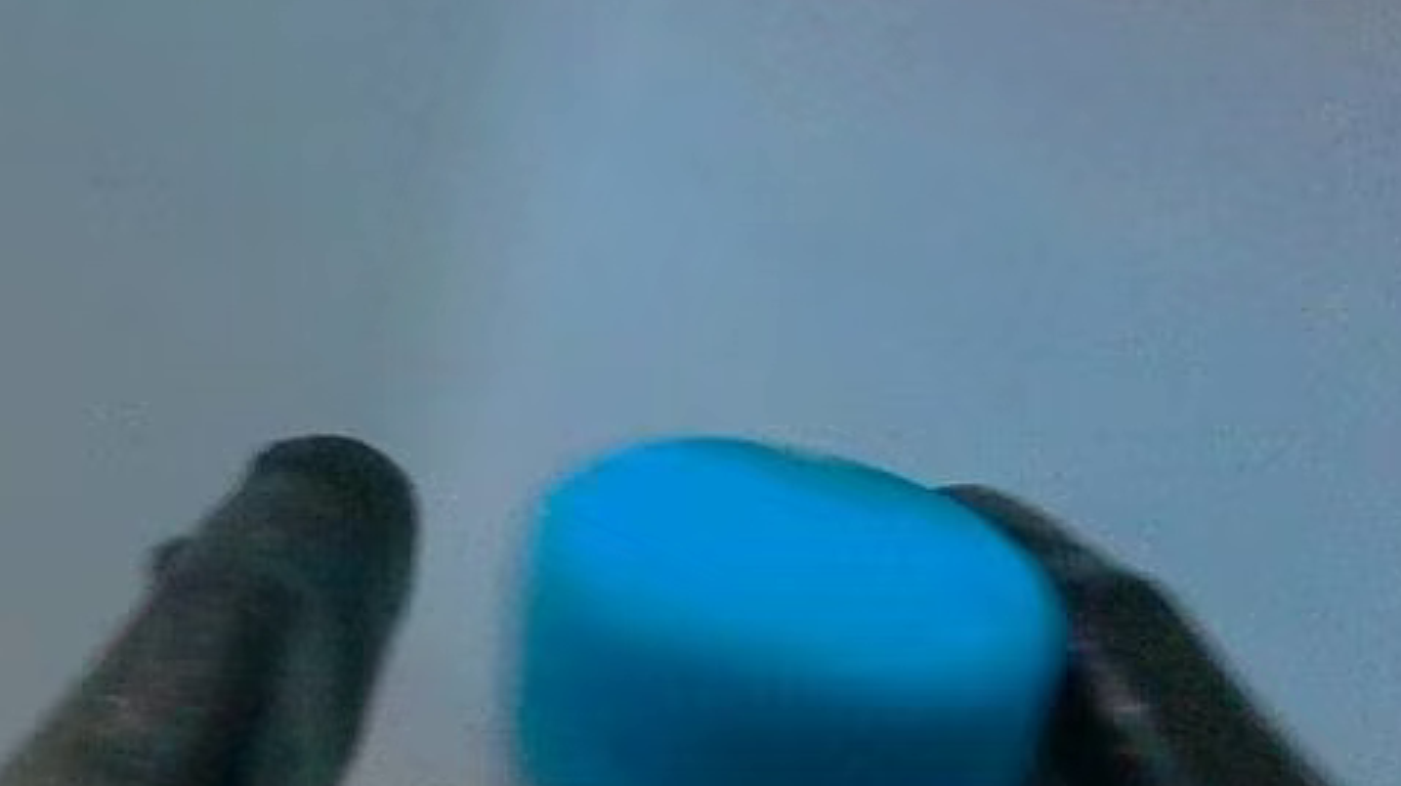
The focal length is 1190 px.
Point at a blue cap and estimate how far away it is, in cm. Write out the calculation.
Position in the image: (789, 664)
Endpoints: (527, 630), (1038, 732)
Span in the image = sqrt((1038 - 527)^2 + (732 - 630)^2) = 521 px
Actual span ≈ 3.1 cm
Distance from the camera = focal length * actual span / span in the image = 1190 * 3.1 / 521 = 7.1 cm
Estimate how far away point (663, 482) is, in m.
0.072
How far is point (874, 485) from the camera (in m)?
0.076
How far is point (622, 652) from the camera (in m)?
0.067
